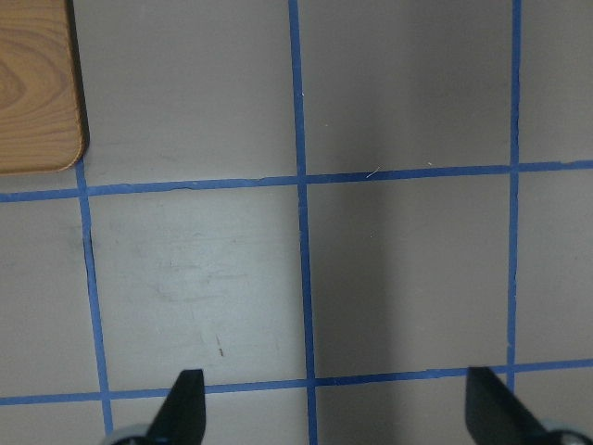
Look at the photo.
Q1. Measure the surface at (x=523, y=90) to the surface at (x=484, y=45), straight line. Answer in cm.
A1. 6.7

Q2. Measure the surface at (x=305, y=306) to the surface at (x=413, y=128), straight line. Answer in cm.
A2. 23.7

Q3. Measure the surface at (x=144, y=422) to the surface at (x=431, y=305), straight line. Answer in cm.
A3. 36.7

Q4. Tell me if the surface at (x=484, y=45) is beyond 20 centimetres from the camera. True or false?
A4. true

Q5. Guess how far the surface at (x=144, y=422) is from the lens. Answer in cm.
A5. 51.0

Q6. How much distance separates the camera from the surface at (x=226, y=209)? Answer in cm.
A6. 48.3

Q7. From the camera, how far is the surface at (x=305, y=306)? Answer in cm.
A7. 50.0

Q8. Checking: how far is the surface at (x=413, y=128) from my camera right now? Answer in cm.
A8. 48.0

